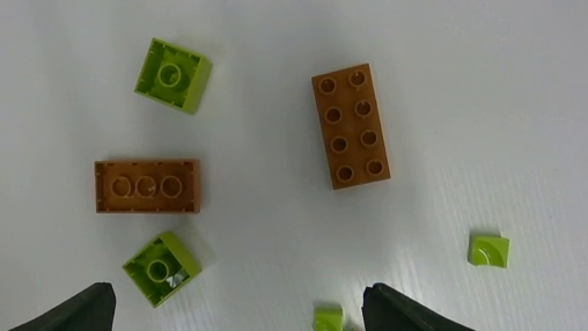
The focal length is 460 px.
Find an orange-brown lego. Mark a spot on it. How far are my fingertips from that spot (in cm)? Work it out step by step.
Where the fingertips would meet: pixel (237, 294), depth ≈ 14.9 cm
Orange-brown lego: pixel (344, 92), depth ≈ 24.6 cm
Ahead = object depth - fingertip depth = 24.6 - 14.9 = 9.7 cm
Right of the fingertips ≈ 5.6 cm
Down from the fingertips ≈ -9.5 cm
Distance = √(ahead² + right² + down²) = √(9.7² + 5.6² + (-9.5)²) = 14.7 cm
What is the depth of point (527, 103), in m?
0.237
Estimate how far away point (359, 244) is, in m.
0.261
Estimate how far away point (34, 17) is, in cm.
28.4
